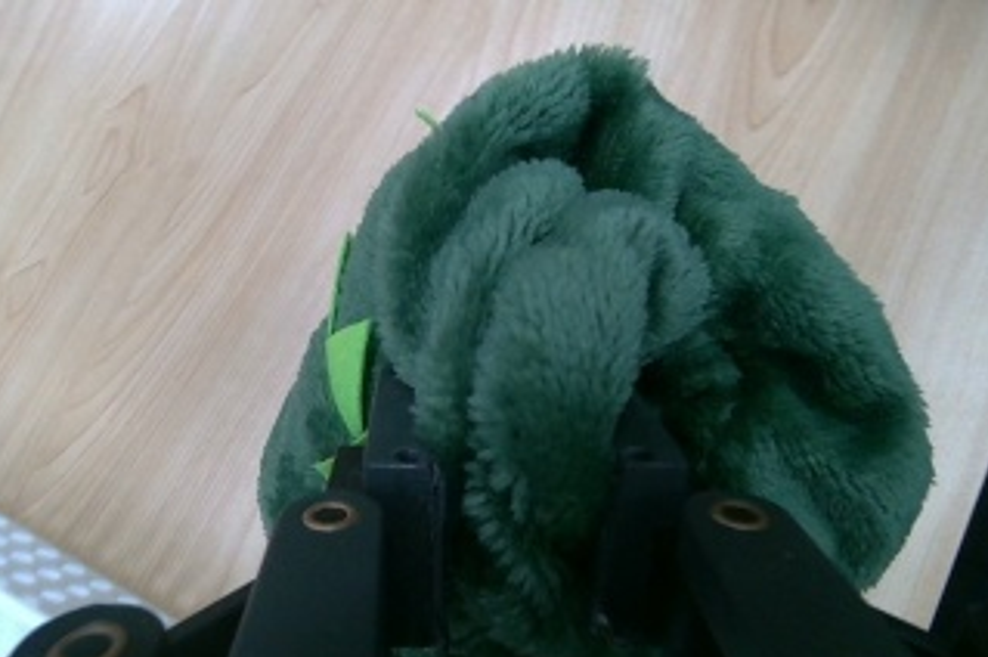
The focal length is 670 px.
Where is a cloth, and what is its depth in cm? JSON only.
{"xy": [583, 268], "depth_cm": 7.3}
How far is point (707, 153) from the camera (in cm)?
9.0
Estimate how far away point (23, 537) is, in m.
0.282
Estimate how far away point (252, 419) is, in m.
0.296
